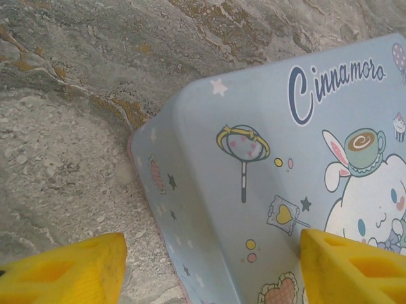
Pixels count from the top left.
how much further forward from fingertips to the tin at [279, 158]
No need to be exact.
Roughly 1 cm ahead of the tips.
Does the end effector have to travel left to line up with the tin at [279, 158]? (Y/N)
N.
